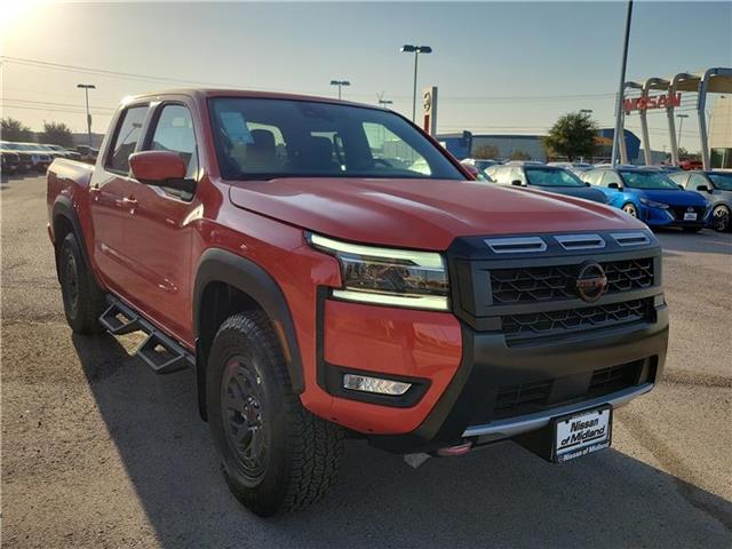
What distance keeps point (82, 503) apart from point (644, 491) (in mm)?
2754

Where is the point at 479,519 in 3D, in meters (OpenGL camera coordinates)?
(0.52, -1.13, -2.79)

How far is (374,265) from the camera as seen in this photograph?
2.19 meters

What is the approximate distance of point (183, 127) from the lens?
11.4 ft

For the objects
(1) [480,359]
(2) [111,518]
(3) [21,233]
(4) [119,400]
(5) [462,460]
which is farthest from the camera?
(3) [21,233]

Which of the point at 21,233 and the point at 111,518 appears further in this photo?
the point at 21,233

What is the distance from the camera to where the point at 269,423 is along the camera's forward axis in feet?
8.09

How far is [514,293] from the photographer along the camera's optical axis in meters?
2.22

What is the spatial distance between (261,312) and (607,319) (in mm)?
1459

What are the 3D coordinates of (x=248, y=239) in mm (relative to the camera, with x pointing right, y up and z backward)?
(-500, 149, -2578)

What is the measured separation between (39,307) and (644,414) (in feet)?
18.4

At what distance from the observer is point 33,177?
114 ft

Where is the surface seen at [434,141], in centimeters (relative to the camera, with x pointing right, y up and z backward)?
(49, 95, -432)

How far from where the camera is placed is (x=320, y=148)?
3502mm

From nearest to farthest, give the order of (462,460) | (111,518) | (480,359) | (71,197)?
(480,359), (111,518), (462,460), (71,197)

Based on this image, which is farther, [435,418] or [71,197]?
[71,197]

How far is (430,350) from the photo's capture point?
6.90 ft

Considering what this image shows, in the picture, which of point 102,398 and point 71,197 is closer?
point 102,398

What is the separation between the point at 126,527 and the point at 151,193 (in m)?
1.82

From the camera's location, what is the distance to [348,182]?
3.05 m

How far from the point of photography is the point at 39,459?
3.21m

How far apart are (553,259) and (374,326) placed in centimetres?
73

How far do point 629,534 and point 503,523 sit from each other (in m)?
0.56
